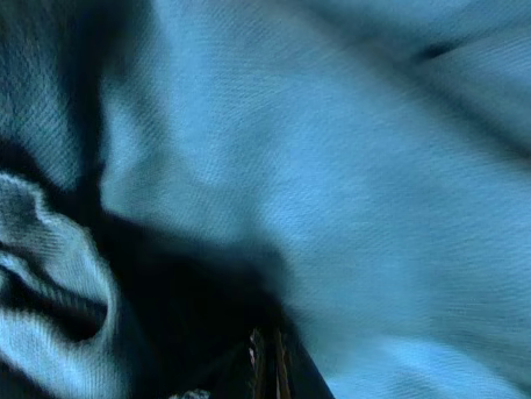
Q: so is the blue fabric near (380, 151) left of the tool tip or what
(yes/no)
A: No.
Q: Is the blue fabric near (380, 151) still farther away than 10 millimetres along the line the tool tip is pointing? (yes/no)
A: Yes.
